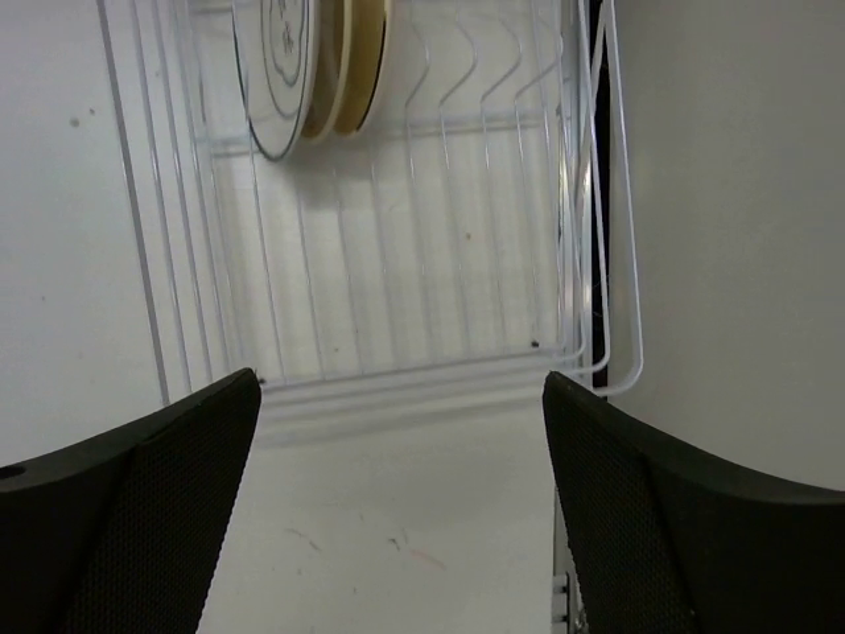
Check whether the rack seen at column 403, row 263 sits less than 0.13 meters away from the jaw tips. Write 1 for yes and 0 for no. 0
Report fingertip-to-tan plate seen at column 371, row 20 range. Answer in m. 0.23
